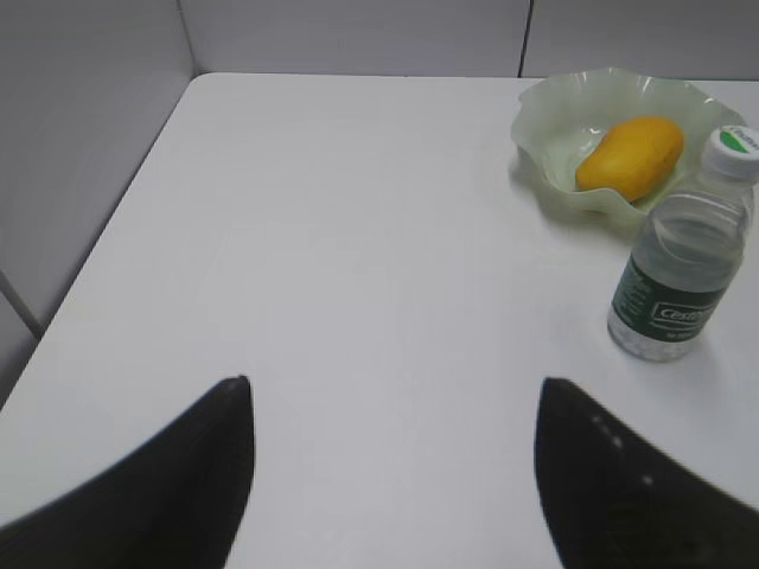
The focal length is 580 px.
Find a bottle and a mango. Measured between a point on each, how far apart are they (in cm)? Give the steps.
Bottle: pixel (686, 255), depth ~ 34.4 cm
Mango: pixel (636, 157), depth ~ 49.9 cm
Offset in the image plane ~ 9.4 cm
Depth offset = 49.9 - 34.4 = 15.5 cm
Straight-line distance = sqrt(offset in the image plane**2 + depth offset**2) = sqrt(9.4**2 + 15.5**2) = 18.1 cm
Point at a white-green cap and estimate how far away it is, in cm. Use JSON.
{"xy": [731, 148], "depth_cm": 30.5}
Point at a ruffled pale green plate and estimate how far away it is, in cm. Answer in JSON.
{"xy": [567, 112], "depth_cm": 59.1}
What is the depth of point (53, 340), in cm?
43.0
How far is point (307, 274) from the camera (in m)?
0.47
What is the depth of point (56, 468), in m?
0.36
